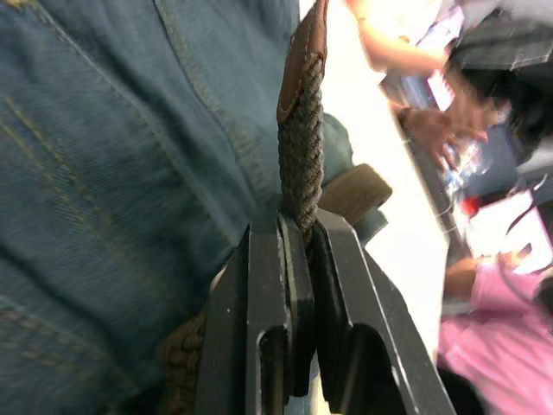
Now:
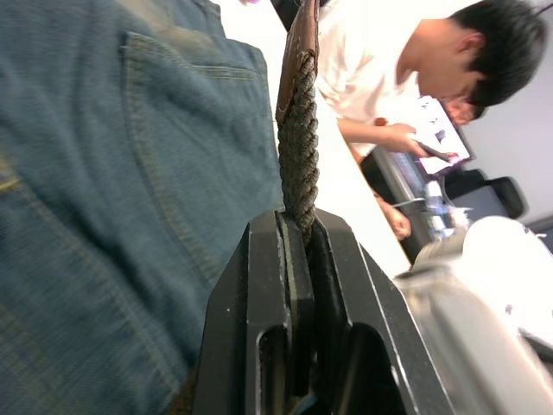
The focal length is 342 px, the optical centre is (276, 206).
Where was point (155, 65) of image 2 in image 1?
out of view
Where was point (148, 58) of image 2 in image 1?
out of view
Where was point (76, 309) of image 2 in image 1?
[106, 156]
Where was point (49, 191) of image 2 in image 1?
[67, 29]
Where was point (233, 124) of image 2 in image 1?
[258, 2]
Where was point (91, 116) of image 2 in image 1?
out of view
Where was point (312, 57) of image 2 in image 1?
on the gripper
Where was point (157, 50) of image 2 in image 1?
out of view
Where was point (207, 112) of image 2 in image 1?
out of view
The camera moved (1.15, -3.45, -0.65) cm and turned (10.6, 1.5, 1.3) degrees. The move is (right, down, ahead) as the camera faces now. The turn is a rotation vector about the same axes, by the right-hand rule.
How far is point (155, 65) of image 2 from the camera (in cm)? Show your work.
In image 1: out of view, so can't triangulate
Depth by eye: about 20.5 cm
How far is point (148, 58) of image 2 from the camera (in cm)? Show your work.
In image 1: out of view, so can't triangulate
Depth by eye: about 20.1 cm
